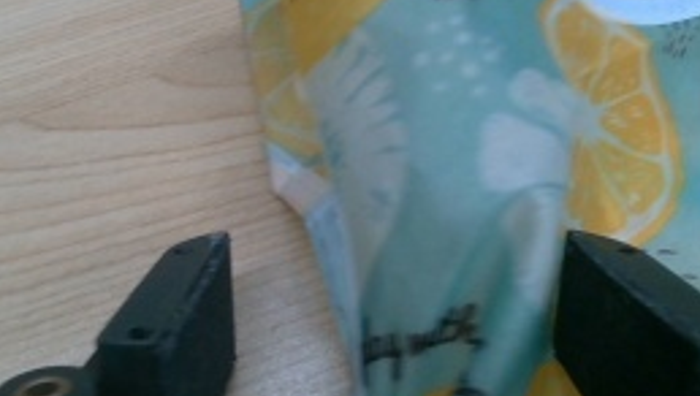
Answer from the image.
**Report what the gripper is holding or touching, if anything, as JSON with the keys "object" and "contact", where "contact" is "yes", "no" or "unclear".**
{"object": "teal package-like item with a citrus slice print", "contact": "unclear"}

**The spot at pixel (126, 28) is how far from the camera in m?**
0.14

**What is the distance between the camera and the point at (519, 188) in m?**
0.08

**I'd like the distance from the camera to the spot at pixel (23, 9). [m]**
0.14

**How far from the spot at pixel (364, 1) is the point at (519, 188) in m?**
0.03

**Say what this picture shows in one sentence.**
A close-up view shows a gripper's two dark fingers around part of a teal, citrus-patterned package-like item on a light wood-grain surface.

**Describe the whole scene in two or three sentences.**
A shiny, pale teal item that looks like a soft plastic package, printed with orange citrus slices and white shapes, lies on a light wood-grain surface. Two dark gripper fingers reach in from the lower left and lower right, on either side of part of the item. The image is somewhat blurry, and some dark printed marks are visible near the bottom of the item.

